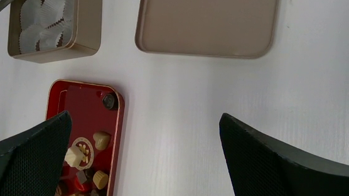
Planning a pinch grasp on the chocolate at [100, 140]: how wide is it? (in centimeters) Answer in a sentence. The true width of the chocolate at [100, 140] is 2.8 centimeters.
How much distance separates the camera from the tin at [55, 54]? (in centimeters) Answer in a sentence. The tin at [55, 54] has a depth from the camera of 42.2 centimeters.
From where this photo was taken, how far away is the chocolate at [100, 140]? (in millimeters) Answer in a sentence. The depth of the chocolate at [100, 140] is 380 millimeters.
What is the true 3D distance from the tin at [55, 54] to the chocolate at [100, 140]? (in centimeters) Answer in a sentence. The vector from the tin at [55, 54] to the chocolate at [100, 140] has a length of 16.8 centimeters.
